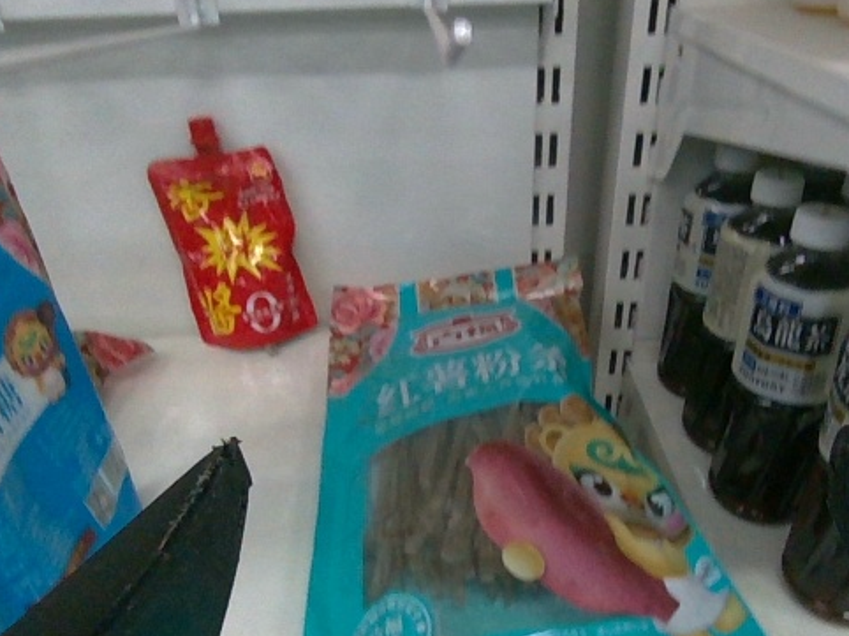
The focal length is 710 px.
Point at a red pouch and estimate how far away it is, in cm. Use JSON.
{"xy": [235, 236], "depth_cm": 52.8}
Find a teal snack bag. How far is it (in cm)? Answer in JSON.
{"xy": [509, 529], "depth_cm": 33.7}
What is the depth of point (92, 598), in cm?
7.0
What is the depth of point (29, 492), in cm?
30.0
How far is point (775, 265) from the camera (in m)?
0.41
